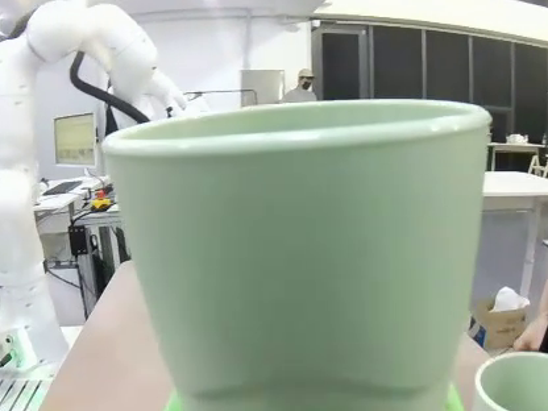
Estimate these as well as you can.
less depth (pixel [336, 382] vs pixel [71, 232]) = pixel [336, 382]
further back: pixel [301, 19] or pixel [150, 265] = pixel [301, 19]
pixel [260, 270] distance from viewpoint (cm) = 6.9
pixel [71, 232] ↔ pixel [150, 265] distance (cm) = 262.3
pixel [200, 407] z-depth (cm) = 8.8
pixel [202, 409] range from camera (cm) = 8.8
